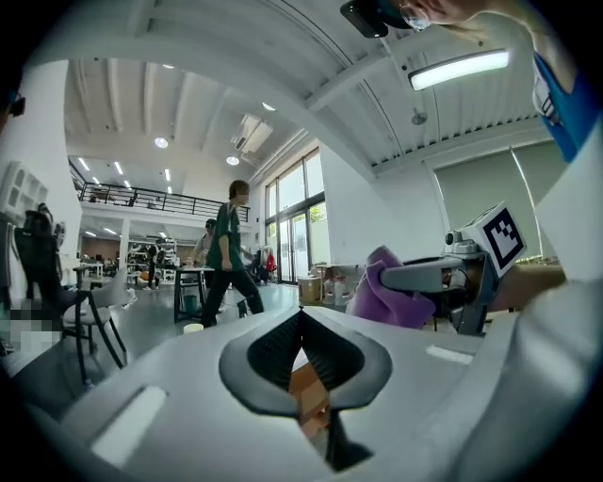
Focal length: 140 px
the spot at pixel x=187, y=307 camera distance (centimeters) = 180
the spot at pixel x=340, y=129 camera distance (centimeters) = 170
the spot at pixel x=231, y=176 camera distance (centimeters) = 633
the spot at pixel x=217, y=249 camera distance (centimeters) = 128
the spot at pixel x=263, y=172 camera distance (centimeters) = 589
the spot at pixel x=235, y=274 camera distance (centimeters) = 130
